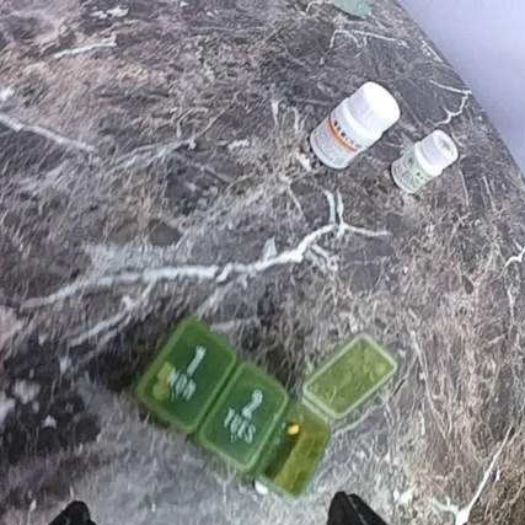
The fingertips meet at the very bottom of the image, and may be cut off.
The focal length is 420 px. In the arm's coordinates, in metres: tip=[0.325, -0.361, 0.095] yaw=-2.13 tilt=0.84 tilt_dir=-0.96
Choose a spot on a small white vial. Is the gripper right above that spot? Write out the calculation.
Small white vial: at (357, 123)
Where the gripper would land: (136, 487)
Offset right in the image ~ 0.112 m
Offset up in the image ~ 0.191 m
Image right, in the arm's axes = (cos(yaw), sin(yaw)) = (cos(-2.13), sin(-2.13)) = (-0.531, -0.848)
Image up, in the arm's axes = (-sin(yaw), cos(yaw)) = (0.848, -0.531)
Move = offset right * image right + offset up * image up = 0.112 * (-0.531, -0.848) + 0.191 * (0.848, -0.531) = (0.102, -0.196) m
New position = tip + move = (0.325, -0.361) + (0.102, -0.196) = (0.427, -0.557) m
Length of the move = sqrt(0.102**2 + (-0.196)**2) = 0.221 m
Lined up (within 0.02 m)? 0.221 >= 0.02, so no
